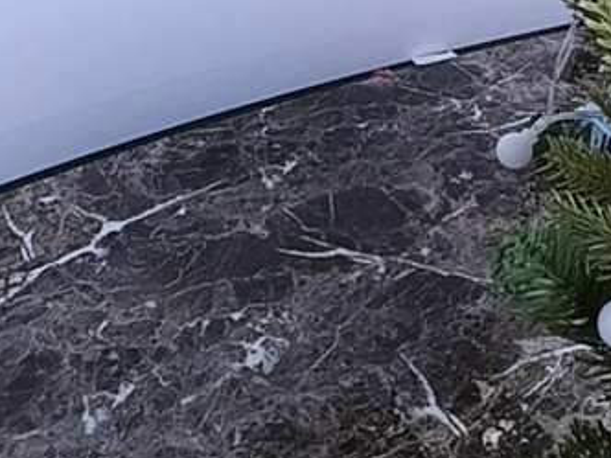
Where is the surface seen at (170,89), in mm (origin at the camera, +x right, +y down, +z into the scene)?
(-126, -131, 571)

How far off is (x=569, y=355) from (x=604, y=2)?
34.3cm

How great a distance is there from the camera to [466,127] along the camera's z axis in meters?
0.61

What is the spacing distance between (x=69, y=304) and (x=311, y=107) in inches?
12.12

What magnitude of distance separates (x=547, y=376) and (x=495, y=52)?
1.500ft

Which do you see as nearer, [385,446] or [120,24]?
[385,446]

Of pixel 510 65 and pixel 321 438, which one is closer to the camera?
pixel 321 438

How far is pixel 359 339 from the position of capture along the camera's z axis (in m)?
0.42

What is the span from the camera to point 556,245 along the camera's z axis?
0.587ft

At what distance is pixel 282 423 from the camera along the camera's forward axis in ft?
1.22

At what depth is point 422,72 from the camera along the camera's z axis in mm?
675

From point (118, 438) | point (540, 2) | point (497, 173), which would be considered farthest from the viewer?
point (540, 2)

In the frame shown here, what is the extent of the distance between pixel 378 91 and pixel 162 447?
0.43 metres

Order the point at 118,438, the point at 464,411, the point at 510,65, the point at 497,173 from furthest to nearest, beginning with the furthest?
1. the point at 510,65
2. the point at 497,173
3. the point at 464,411
4. the point at 118,438

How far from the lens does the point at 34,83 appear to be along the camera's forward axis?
1.598 feet

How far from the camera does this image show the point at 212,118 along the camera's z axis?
0.59m

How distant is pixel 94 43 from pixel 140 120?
0.10m

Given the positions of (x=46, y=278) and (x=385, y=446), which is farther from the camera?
(x=46, y=278)

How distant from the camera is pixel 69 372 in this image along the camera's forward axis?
0.38 metres

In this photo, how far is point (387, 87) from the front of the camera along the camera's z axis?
2.123 ft

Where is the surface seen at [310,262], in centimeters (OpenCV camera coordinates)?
(0.3, 2.4, 46.7)

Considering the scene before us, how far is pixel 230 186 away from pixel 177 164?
54mm

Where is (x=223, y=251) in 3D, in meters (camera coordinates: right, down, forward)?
(-0.061, 0.016, 0.468)
